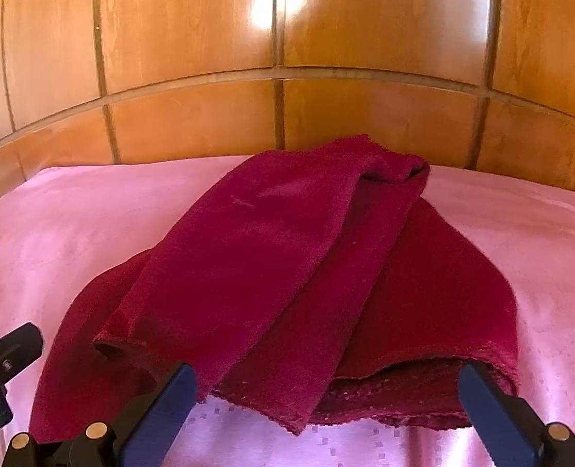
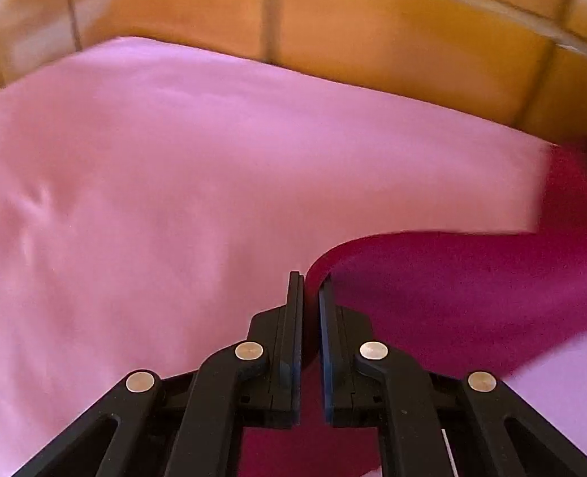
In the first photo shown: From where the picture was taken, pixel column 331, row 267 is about twenty-four centimetres away.
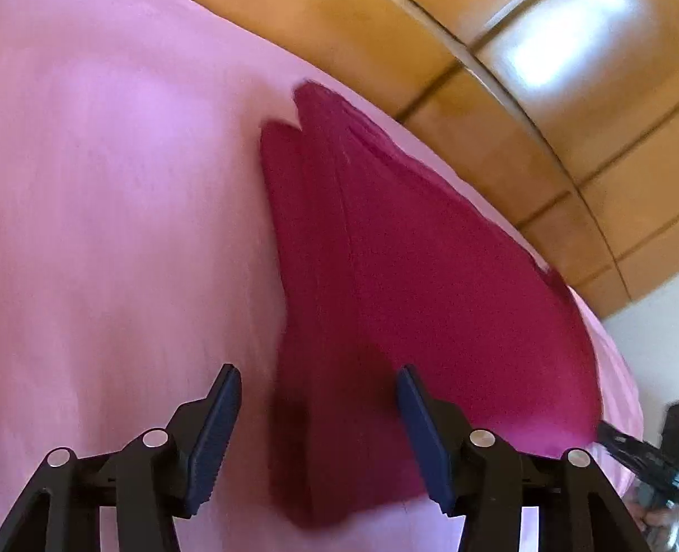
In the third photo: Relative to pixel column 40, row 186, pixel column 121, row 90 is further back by six centimetres.
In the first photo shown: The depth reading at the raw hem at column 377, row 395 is seventeen centimetres.
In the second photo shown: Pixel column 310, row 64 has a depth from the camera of forty-five centimetres.
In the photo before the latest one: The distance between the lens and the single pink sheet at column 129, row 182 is twenty-seven centimetres.
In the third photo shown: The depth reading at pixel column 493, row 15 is thirty-six centimetres.
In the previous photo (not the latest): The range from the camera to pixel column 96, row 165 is twenty-eight centimetres.
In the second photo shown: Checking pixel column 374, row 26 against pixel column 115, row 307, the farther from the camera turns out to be pixel column 374, row 26.
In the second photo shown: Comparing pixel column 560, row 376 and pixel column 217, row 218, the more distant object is pixel column 217, row 218.
